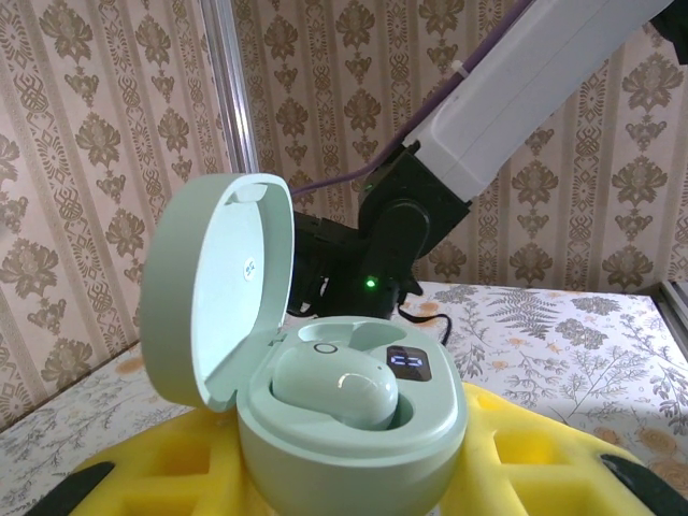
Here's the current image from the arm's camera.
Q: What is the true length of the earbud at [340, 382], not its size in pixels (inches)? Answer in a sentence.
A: End to end, the earbud at [340, 382] spans about 0.8in.
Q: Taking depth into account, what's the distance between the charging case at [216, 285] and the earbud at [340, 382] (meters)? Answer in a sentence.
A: The charging case at [216, 285] and the earbud at [340, 382] sit about 0.031m from each other.
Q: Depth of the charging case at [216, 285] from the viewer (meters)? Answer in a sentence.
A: The estimated depth of the charging case at [216, 285] from the camera is 0.079m.
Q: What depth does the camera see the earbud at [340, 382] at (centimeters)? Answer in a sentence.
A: The earbud at [340, 382] appears at a camera distance of 6.5cm.
